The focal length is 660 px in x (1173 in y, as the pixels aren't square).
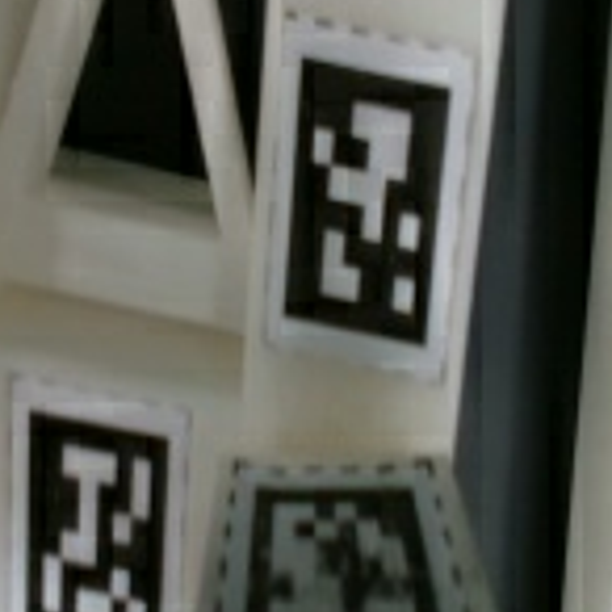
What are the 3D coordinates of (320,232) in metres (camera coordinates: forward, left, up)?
(0.093, -0.002, 0.006)

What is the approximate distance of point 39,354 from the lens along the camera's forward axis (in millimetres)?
96

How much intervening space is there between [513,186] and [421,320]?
0.10 meters

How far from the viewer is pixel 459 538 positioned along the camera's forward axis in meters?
0.07

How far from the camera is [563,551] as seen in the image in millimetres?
203

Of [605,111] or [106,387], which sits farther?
[605,111]

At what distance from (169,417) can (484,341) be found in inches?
4.73

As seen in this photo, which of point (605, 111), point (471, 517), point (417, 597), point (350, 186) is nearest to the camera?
point (417, 597)

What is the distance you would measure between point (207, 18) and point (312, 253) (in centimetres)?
2.5

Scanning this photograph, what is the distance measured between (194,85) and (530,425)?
0.13m

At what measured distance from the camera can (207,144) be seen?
9.9cm

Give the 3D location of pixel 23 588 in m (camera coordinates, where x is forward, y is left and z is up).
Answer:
(0.100, 0.043, -0.024)

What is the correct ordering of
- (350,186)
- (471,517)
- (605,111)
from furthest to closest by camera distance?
(471,517), (605,111), (350,186)

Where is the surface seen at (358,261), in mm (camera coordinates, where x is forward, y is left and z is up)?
(94, -7, 3)

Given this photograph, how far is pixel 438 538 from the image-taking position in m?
0.07

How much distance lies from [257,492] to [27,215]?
0.05 metres

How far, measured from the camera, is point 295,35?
8.9 centimetres

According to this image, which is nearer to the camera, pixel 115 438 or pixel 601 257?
pixel 115 438

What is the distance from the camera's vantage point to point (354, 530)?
7.5 cm

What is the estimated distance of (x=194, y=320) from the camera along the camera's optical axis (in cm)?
10.3

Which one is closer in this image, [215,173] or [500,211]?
[215,173]

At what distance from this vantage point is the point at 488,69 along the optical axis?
0.09 metres
